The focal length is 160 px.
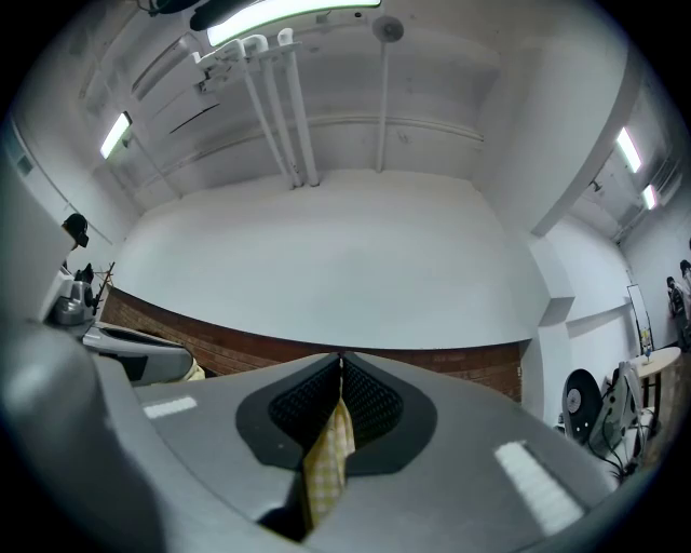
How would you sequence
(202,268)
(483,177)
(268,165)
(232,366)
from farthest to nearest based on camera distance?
(268,165) → (483,177) → (202,268) → (232,366)

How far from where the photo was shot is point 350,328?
32.77 inches

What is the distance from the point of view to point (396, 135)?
1.213 metres

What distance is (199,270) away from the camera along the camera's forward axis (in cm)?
109.2

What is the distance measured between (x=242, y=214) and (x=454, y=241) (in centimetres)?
181.8

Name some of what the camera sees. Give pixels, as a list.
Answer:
- cloth (327,458)

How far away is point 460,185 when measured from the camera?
137.9 centimetres

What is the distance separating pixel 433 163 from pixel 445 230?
34.69 inches

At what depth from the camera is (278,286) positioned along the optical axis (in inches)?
38.34

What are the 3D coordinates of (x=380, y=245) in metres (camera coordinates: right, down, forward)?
(0.245, -0.183, 1.064)

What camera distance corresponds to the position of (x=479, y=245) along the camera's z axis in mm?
1016

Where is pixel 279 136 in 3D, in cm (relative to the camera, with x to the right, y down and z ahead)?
(-54.3, -114.9, 108.3)

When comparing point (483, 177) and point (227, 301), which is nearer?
point (227, 301)

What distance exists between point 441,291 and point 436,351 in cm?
36.4

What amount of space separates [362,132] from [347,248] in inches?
45.97

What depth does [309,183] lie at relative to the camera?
1436 mm

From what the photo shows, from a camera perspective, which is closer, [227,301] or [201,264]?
[227,301]

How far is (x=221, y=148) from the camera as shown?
4.336 feet
